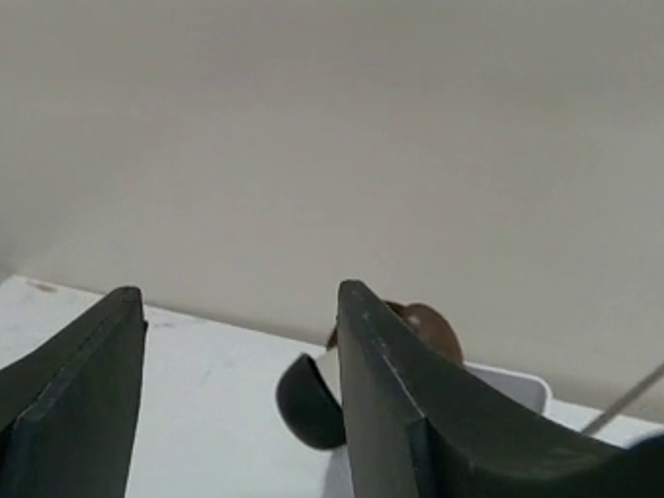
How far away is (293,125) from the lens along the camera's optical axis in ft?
1.808

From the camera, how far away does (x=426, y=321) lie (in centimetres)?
38.6

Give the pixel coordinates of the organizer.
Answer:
(524, 387)

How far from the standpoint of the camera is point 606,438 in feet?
1.750

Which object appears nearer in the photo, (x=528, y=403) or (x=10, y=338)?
(x=528, y=403)

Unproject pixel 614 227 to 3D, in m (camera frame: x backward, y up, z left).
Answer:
(-0.495, 0.014, -0.175)

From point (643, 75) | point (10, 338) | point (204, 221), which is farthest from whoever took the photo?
point (10, 338)

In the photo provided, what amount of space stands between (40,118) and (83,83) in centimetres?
7.0

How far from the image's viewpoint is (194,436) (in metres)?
0.568

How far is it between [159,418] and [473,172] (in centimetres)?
29.5

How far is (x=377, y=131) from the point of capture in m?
0.525

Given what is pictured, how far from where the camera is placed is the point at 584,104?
0.460 meters

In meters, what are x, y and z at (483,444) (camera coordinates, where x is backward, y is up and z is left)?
(-0.074, -0.018, -0.014)

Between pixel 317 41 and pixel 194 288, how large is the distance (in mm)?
273

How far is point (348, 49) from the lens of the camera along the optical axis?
50.1 cm

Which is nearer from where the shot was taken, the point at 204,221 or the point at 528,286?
the point at 528,286

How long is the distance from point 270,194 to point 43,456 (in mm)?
513

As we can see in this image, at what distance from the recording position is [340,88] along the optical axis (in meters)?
0.518
